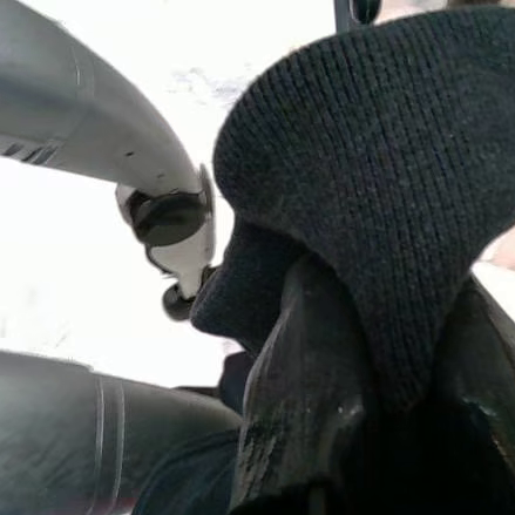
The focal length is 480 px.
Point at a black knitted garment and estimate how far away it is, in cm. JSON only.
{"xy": [391, 147], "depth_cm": 6.0}
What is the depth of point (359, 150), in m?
0.061
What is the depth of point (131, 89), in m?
0.373
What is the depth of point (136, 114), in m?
0.370
